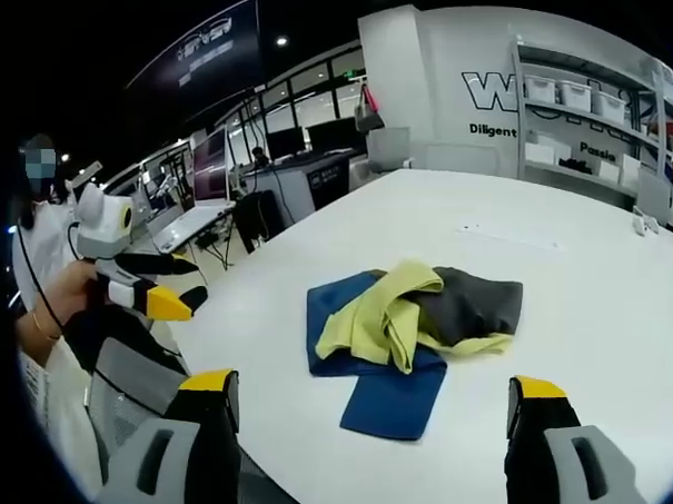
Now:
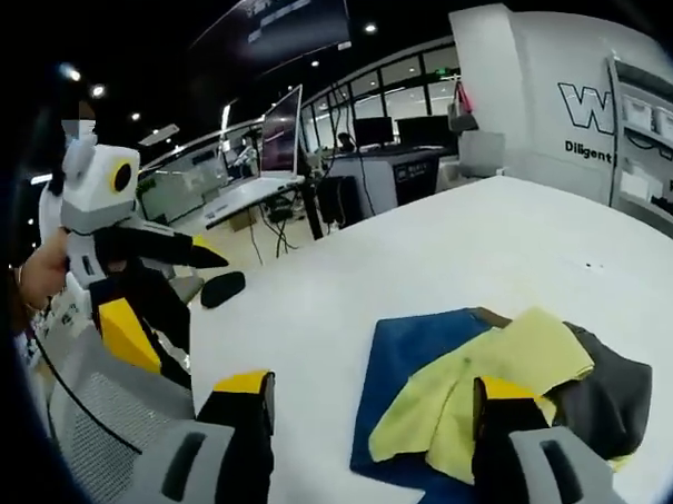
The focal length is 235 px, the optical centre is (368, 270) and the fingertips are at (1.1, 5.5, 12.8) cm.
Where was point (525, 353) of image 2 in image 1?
[393, 282]
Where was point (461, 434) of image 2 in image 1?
[368, 335]
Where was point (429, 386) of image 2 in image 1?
[343, 313]
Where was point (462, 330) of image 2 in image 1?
[363, 284]
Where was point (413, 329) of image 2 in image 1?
[331, 290]
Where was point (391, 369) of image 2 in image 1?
[321, 313]
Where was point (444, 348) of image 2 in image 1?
[352, 296]
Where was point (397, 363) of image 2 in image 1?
[324, 309]
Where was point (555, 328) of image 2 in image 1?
[416, 267]
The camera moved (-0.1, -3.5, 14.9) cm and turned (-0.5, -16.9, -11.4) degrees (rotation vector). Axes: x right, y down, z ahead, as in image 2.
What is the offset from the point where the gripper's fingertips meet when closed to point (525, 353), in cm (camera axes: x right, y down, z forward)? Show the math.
Match in image 1: (393, 282)
Lens distortion: too large to triangulate
Depth ≈ 14.2 cm
Right of the camera ≈ 12.0 cm
Down from the camera ≈ 6.3 cm
Offset = (right, down, depth) - fingertips = (12.0, 6.3, 14.2) - (1.1, 5.5, 12.8) = (10.9, 0.8, 1.4) cm
Is that point where the fingertips would close? no
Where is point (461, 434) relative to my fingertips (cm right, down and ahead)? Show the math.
Match in image 1: (368, 335)
Lens distortion: too large to triangulate
Depth ≈ 13.6 cm
Right of the camera ≈ 7.0 cm
Down from the camera ≈ 12.4 cm
Offset = (right, down, depth) - fingertips = (7.0, 12.4, 13.6) - (1.1, 5.5, 12.8) = (5.9, 6.9, 0.8) cm
Is that point where the fingertips would close? no
